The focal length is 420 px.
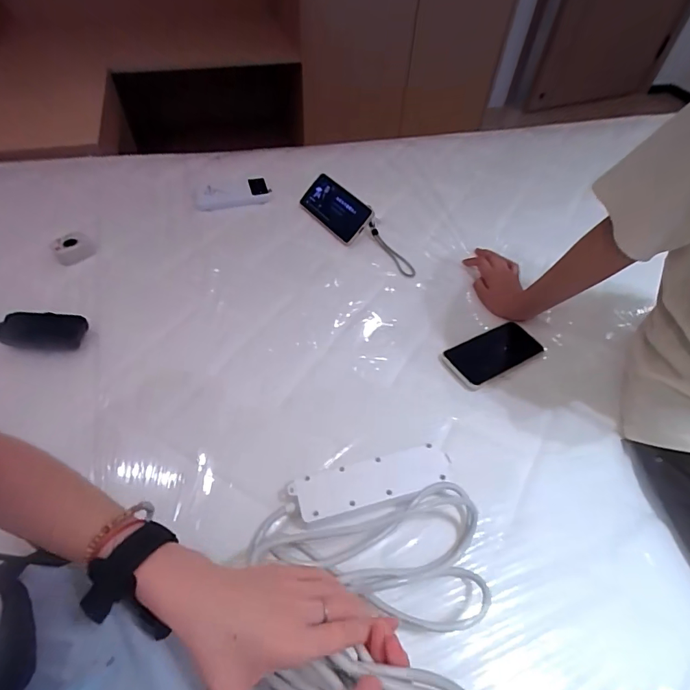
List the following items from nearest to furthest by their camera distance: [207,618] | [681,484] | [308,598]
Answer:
[207,618]
[308,598]
[681,484]

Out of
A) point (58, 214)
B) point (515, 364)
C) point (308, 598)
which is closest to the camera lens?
point (308, 598)

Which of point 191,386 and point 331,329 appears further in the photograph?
point 331,329

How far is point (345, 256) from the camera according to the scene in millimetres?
790

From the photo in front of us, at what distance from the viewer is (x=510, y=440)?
54.9cm

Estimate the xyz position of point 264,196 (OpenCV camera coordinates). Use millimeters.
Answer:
(-172, -318, 900)

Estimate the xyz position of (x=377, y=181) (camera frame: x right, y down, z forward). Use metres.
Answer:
(0.072, -0.366, 0.943)

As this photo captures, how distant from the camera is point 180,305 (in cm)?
74.4

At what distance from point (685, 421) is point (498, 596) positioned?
0.31 m

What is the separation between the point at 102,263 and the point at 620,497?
88.6cm

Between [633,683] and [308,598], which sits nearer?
[308,598]

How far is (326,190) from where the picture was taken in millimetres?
877

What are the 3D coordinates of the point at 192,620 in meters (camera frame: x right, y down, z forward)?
(-0.103, 0.187, 0.286)

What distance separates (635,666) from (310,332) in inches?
21.75

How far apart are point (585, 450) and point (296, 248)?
59.1cm

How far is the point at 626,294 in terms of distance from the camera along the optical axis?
0.74 metres

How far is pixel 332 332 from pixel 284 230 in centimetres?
30.6

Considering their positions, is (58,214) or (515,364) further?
(58,214)

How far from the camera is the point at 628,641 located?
0.42 m

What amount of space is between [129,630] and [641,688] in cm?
47.0

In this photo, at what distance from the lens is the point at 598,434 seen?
0.57 meters

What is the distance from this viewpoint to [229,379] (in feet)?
2.03

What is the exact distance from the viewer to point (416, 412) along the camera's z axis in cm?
56.5
